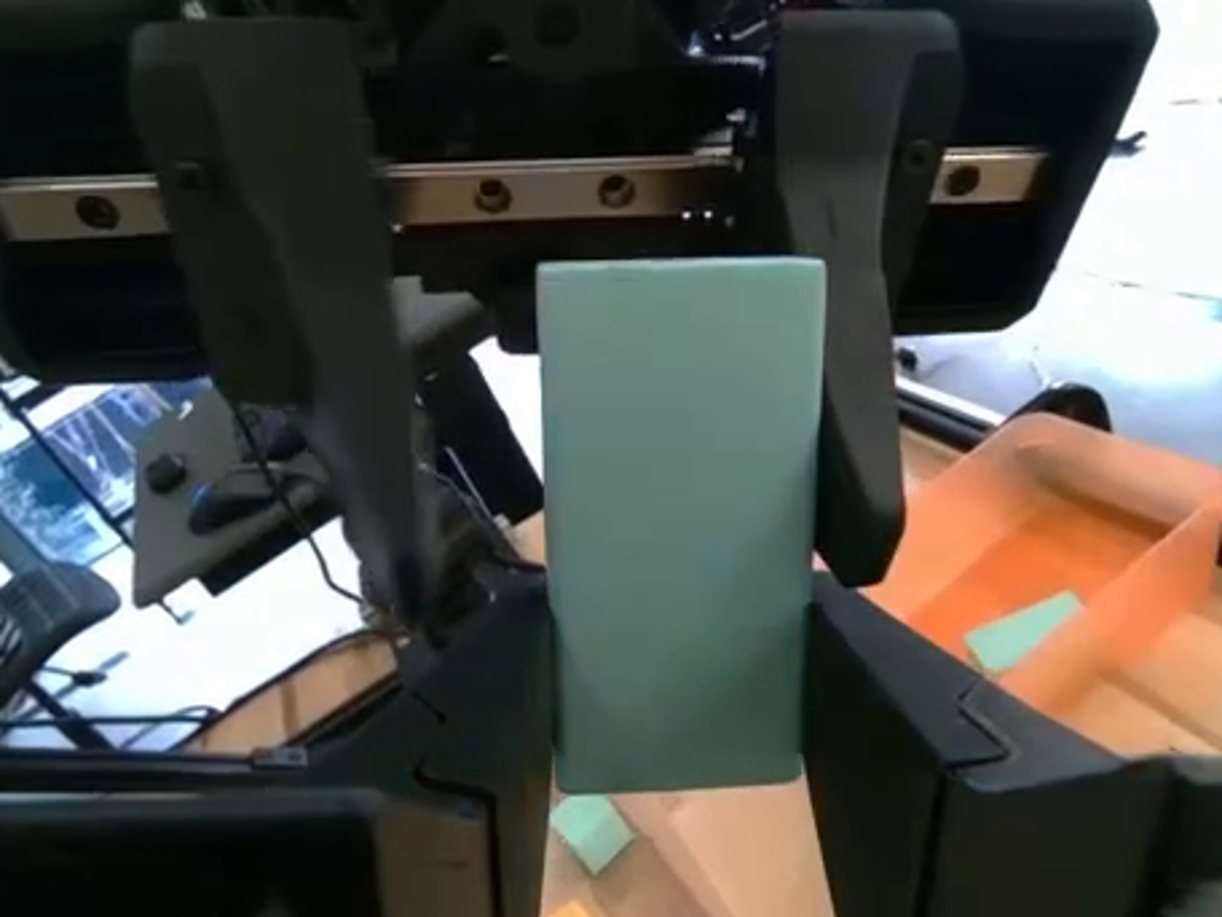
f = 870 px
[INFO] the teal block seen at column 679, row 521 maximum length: 6.1 cm
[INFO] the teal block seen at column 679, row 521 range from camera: 9.5 cm
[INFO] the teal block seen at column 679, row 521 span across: 2.9 cm
